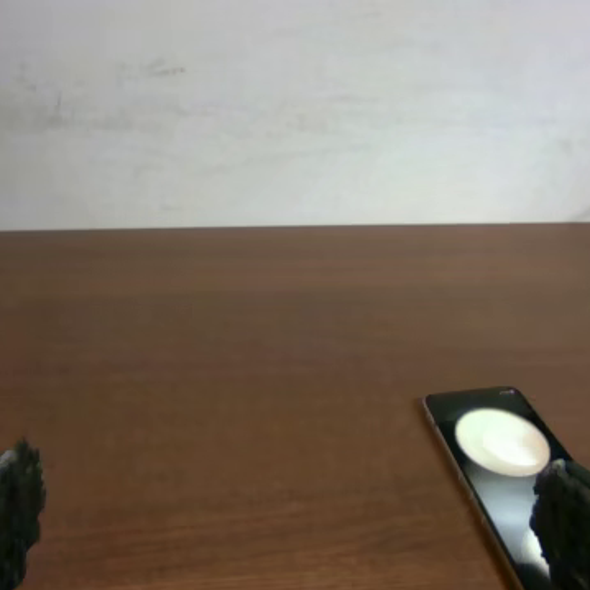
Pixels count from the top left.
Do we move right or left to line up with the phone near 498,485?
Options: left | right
right
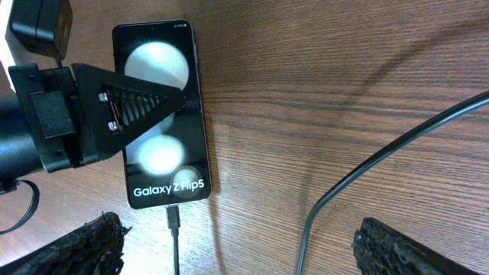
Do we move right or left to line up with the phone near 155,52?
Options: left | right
left
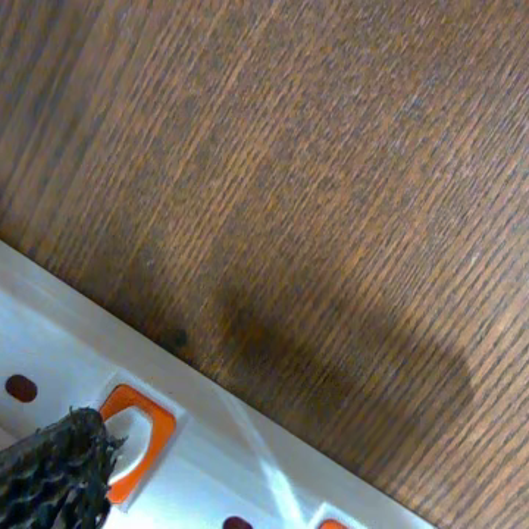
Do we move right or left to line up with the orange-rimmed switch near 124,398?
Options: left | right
left
